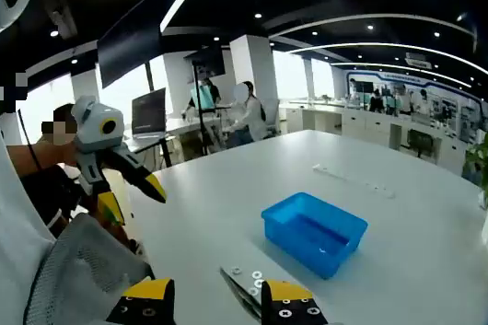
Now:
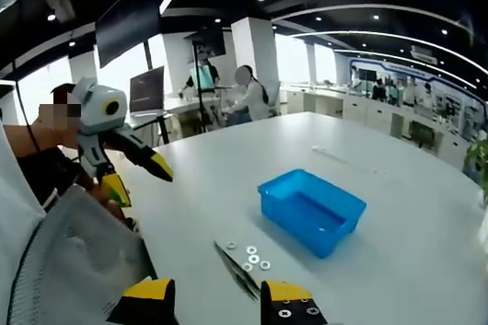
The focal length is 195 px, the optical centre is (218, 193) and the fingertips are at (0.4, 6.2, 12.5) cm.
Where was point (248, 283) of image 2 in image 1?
[254, 307]
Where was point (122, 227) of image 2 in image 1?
[126, 251]
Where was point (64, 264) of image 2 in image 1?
[74, 292]
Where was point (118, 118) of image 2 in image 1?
[115, 137]
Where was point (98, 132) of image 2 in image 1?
[95, 150]
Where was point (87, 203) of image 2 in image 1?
[94, 228]
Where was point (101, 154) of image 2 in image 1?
[98, 172]
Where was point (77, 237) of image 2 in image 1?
[83, 260]
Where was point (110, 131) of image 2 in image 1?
[108, 150]
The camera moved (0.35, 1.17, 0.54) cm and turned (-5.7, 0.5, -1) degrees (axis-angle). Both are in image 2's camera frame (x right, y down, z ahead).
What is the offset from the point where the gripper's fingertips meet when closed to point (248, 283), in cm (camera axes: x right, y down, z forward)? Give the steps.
In image 1: (254, 307)
Lens distortion: too large to triangulate
Estimated depth: about 23.8 cm
Right of the camera: about 4.0 cm
Down from the camera: about 12.0 cm
Offset = (right, down, depth) - fingertips = (4.0, 12.0, 23.8) - (0.4, 6.2, 12.5) = (3.6, 5.8, 11.3) cm
Would the fingertips close on that exact spot? no
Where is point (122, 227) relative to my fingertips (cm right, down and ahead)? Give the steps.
In image 1: (126, 251)
Lens distortion: too large to triangulate
Estimated depth: about 30.4 cm
Right of the camera: about -16.4 cm
Down from the camera: about 6.0 cm
Offset = (right, down, depth) - fingertips = (-16.4, 6.0, 30.4) - (0.4, 6.2, 12.5) = (-16.8, -0.2, 17.9) cm
Would the fingertips close on that exact spot? no
